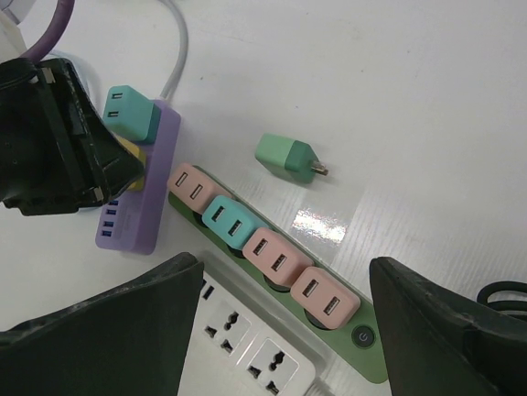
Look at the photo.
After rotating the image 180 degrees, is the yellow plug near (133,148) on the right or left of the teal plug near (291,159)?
right
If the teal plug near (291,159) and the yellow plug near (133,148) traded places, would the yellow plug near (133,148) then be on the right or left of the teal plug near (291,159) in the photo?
right
